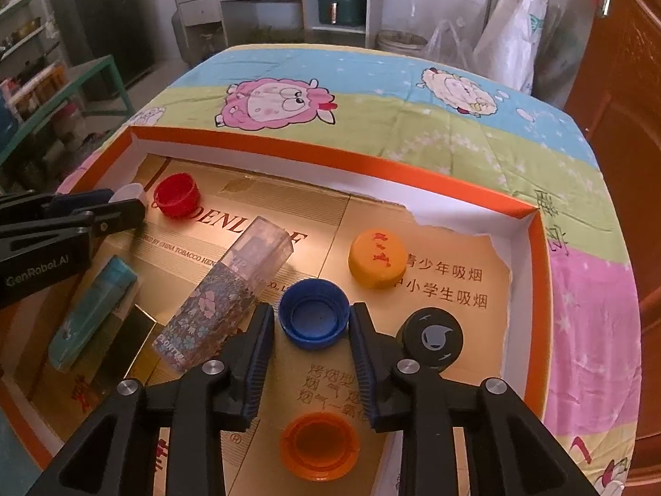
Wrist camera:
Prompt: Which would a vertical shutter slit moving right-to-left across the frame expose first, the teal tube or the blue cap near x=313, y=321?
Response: the blue cap

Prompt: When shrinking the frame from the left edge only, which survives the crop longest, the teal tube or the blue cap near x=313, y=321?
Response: the blue cap

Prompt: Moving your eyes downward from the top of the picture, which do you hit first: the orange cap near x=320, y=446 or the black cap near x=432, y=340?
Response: the black cap

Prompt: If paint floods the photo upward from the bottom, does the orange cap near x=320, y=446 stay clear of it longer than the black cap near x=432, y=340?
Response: no

